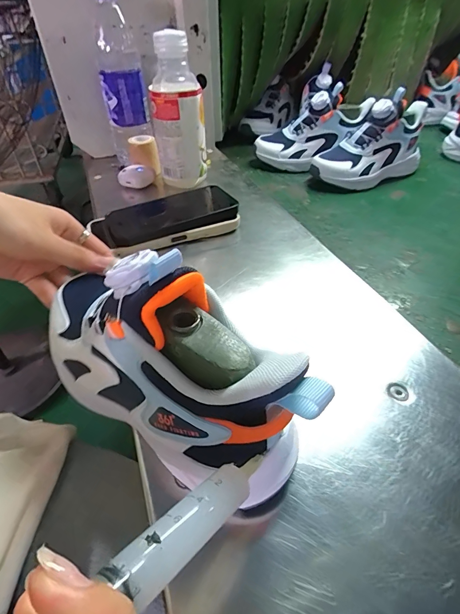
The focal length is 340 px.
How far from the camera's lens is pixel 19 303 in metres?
1.15

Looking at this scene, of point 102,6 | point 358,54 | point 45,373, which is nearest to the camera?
point 102,6

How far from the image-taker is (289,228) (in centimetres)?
41.5

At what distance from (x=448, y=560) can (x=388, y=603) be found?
3.9cm

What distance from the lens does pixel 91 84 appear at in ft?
1.67

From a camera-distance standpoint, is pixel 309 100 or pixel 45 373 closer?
pixel 309 100

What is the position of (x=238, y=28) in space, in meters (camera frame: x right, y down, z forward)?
(0.014, -0.452, 0.557)

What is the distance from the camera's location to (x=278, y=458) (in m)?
0.18

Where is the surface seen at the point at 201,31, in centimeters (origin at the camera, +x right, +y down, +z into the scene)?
(-4.1, -40.0, 49.8)

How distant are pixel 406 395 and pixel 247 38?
2.027 ft

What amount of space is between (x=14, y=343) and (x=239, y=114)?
988mm

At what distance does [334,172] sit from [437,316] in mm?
299

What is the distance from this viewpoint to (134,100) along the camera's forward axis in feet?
1.67

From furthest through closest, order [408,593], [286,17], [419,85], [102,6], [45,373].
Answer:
[45,373] → [419,85] → [286,17] → [102,6] → [408,593]

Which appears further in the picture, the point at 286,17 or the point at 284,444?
the point at 286,17

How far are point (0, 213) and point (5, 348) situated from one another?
1053 millimetres

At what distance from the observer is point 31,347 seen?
114.8 cm

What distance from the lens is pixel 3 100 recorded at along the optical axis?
1.64 metres

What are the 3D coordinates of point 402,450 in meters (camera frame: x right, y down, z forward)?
(0.107, 0.089, 0.212)

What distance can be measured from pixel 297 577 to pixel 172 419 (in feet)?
0.32

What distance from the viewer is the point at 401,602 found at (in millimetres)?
159

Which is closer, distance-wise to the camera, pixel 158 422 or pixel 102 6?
pixel 158 422

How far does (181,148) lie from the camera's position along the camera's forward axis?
1.498 feet
